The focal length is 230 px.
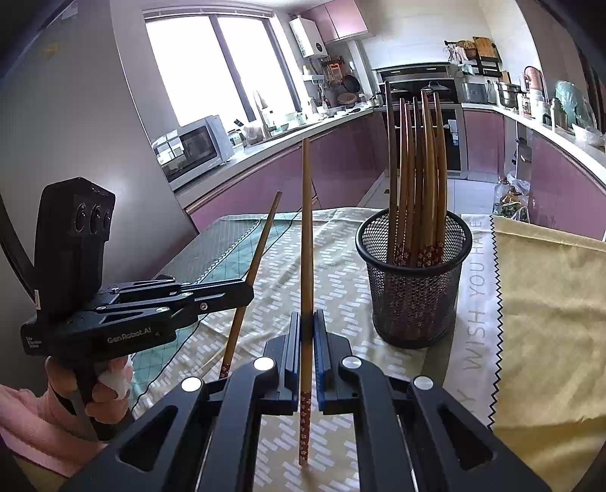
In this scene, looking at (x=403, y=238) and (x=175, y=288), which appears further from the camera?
(x=403, y=238)

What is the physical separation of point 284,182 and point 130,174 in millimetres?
743

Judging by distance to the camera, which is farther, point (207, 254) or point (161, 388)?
point (207, 254)

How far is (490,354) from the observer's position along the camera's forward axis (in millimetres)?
144

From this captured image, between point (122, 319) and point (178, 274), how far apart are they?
0.376 meters

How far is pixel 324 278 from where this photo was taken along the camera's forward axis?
0.295 meters

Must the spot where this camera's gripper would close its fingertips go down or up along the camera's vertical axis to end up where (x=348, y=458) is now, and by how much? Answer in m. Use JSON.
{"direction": "down", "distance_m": 0.111}

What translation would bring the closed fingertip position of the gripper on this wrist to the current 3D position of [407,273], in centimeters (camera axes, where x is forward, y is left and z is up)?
(0.2, -6.1, 2.9)

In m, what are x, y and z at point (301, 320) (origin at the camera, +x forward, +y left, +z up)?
(0.114, 0.002, -0.029)

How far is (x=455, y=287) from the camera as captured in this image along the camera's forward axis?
0.494ft

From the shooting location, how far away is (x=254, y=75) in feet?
5.173

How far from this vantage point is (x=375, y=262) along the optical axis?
0.146 meters

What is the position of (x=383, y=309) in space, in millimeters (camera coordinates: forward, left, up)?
(178, -63, -38)

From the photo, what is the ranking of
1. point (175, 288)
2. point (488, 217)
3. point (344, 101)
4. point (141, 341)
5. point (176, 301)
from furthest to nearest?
point (344, 101) → point (488, 217) → point (175, 288) → point (176, 301) → point (141, 341)

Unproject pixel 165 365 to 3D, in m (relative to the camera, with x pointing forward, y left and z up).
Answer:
(0.247, 0.186, -0.138)

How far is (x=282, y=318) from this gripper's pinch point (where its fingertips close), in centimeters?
14.0

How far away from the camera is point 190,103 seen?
117.6cm

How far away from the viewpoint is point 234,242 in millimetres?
456

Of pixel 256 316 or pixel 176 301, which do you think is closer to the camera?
pixel 176 301

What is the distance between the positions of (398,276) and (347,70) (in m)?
3.072

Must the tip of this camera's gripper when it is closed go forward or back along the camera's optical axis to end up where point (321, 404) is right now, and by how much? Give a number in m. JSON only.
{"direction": "back", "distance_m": 0.061}

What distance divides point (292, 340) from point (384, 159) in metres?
2.531

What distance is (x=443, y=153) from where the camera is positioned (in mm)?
154

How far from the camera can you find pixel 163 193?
1.832 feet

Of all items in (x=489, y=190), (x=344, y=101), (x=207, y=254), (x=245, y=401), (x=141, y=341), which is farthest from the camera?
(x=344, y=101)

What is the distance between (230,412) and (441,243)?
0.588 ft

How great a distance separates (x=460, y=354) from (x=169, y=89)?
1.795 m
